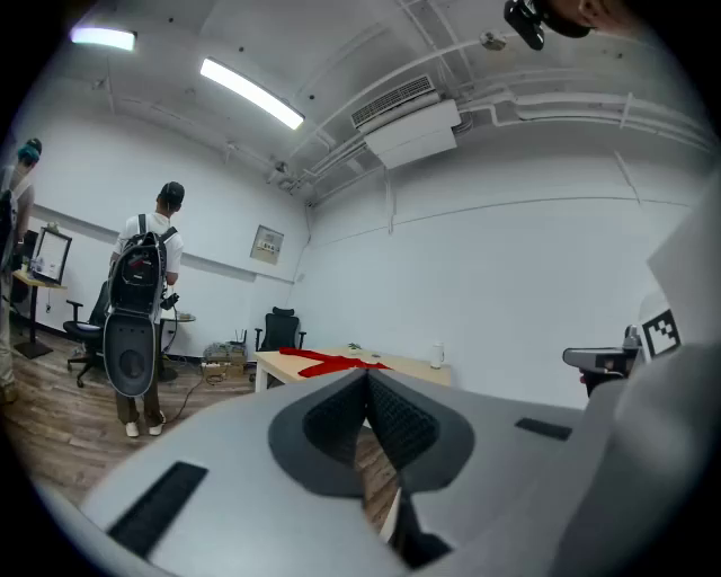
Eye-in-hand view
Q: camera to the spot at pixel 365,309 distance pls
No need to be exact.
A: approx. 186 cm
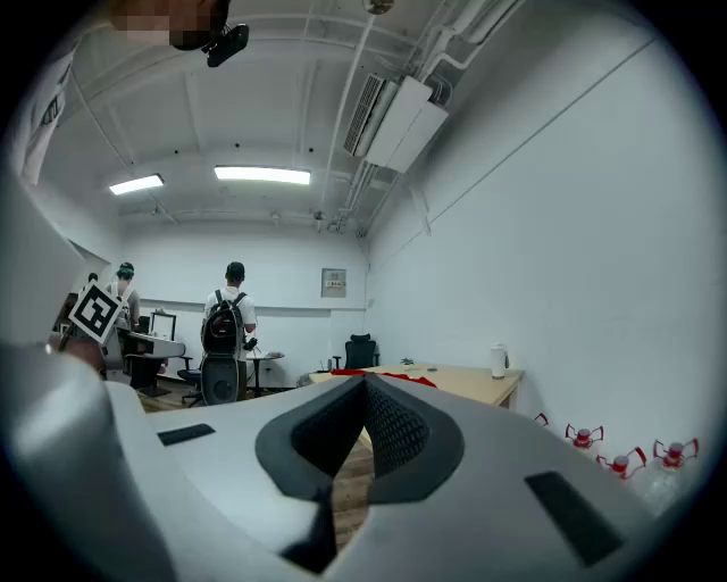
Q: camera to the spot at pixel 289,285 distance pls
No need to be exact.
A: approx. 281 cm
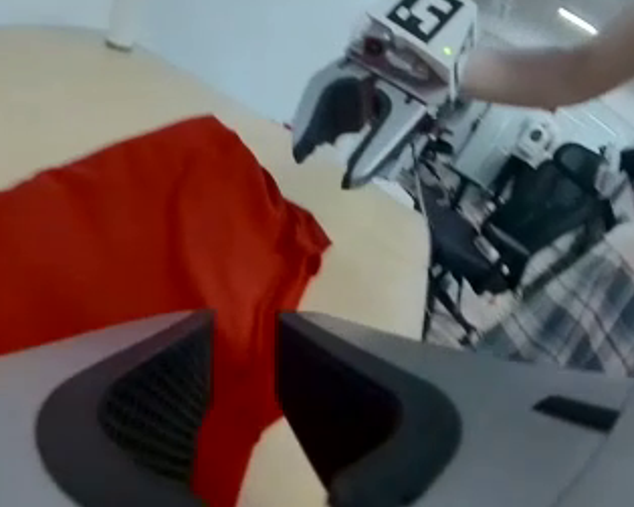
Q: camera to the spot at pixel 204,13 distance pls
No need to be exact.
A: approx. 81 cm
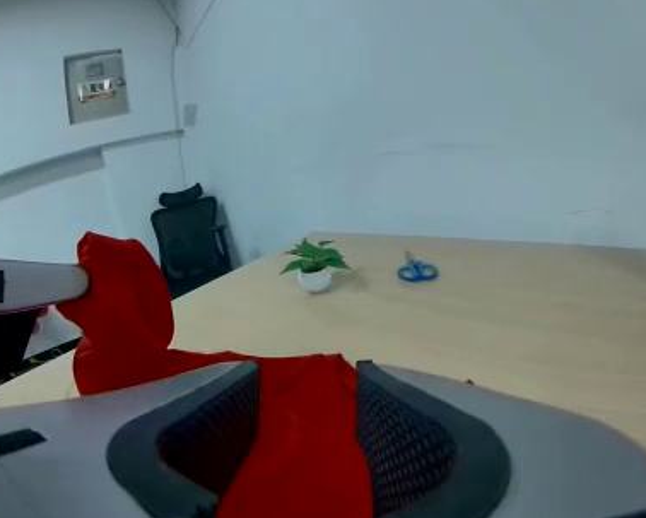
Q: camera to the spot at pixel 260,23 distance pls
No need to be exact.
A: approx. 86 cm
